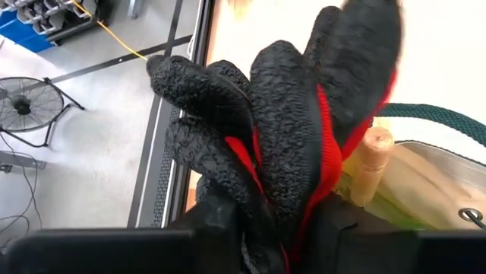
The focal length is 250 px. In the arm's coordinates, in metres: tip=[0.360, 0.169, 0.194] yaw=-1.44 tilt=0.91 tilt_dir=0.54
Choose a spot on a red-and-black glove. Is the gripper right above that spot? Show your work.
Red-and-black glove: pixel (292, 129)
Spot straight below the gripper: (267, 182)
Error right in the image ≈ 0.023 m
Error up in the image ≈ 0.004 m
Image right, in the arm's axes = (cos(yaw), sin(yaw)) = (cos(-1.44), sin(-1.44)) = (0.130, -0.991)
Image up, in the arm's axes = (-sin(yaw), cos(yaw)) = (0.991, 0.130)
Move = error right × image right + error up × image up = 0.023 × (0.130, -0.991) + 0.004 × (0.991, 0.130) = (0.007, -0.022) m
Target = tip + move = (0.360, 0.169) + (0.007, -0.022) = (0.367, 0.147) m
Distance to move = √(0.007² + (-0.022)²) = 0.023 m
Lined up (within 0.02 m)? 0.023 ≥ 0.02, so no
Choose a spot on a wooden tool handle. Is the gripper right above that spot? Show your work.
Wooden tool handle: pixel (369, 164)
Spot straight below the gripper: (267, 182)
Error right in the image ≈ 0.043 m
Error up in the image ≈ 0.018 m
Image right, in the arm's axes = (cos(yaw), sin(yaw)) = (cos(-1.44), sin(-1.44)) = (0.130, -0.991)
Image up, in the arm's axes = (-sin(yaw), cos(yaw)) = (0.991, 0.130)
Move = error right × image right + error up × image up = 0.043 × (0.130, -0.991) + 0.018 × (0.991, 0.130) = (0.023, -0.040) m
Target = tip + move = (0.360, 0.169) + (0.023, -0.040) = (0.383, 0.129) m
Distance to move = √(0.023² + (-0.040)²) = 0.046 m
Lined up (within 0.02 m)? 0.046 ≥ 0.02, so no
